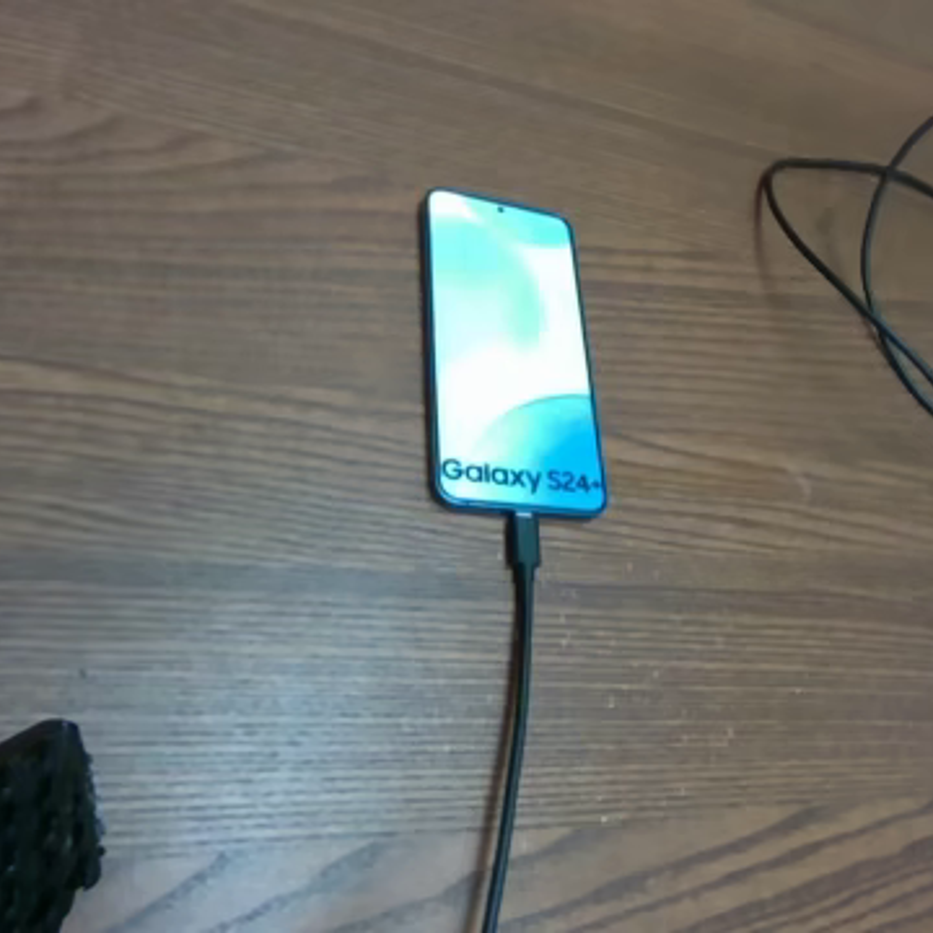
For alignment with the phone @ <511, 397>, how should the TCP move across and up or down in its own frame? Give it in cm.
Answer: Right by 0.5 centimeters, down by 5.9 centimeters.
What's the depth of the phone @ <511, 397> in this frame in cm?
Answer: 35.8 centimeters.
